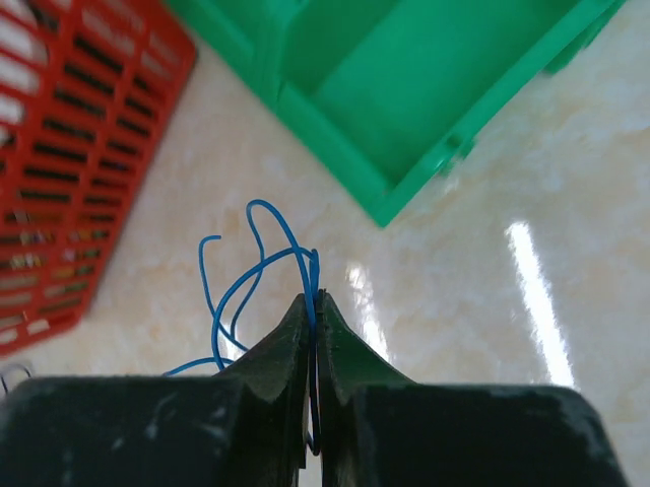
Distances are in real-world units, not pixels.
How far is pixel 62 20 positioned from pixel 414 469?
0.247 meters

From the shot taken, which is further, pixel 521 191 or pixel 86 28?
pixel 521 191

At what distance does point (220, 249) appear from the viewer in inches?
12.07

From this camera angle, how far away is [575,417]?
0.106 feet

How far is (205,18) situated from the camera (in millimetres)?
264

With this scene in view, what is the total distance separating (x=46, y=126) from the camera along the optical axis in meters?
0.214

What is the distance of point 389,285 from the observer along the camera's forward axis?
0.274 m

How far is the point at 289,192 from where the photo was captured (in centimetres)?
29.2

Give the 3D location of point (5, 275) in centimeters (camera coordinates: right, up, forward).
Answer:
(-19.0, -1.7, 23.3)

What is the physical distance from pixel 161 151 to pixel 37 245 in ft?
0.383

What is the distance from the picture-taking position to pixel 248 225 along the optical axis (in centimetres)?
30.1

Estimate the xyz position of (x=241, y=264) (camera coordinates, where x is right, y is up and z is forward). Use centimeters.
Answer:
(-6.3, -1.3, 30.2)

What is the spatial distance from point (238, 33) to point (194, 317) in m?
0.206

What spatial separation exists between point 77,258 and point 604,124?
36.4cm

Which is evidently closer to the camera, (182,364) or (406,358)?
(406,358)

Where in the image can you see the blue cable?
(217, 324)

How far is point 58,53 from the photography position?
0.198 metres
